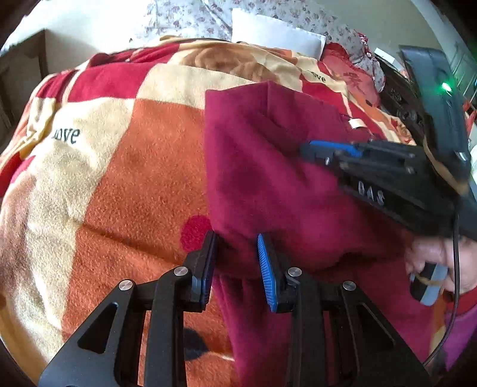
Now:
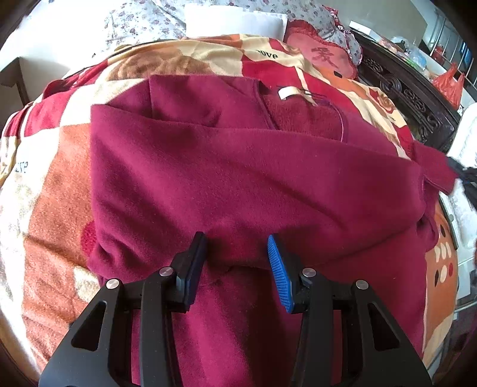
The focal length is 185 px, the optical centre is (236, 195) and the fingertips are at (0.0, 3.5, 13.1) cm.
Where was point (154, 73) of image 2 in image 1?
[232, 72]
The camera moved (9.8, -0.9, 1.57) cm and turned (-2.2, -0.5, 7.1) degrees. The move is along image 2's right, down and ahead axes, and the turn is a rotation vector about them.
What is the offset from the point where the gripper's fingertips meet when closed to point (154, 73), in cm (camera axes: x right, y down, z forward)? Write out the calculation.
In image 1: (232, 72)
Lens distortion: too large to triangulate
Depth ≈ 21.5 cm
Right of the camera ≈ -12.5 cm
Down from the camera ≈ -18.6 cm
From the fingertips = (right, down, depth) - fingertips = (-12.5, -18.6, 21.5) - (0.0, 3.5, 13.1) = (-12.5, -22.1, 8.4) cm
Between the fingers? no
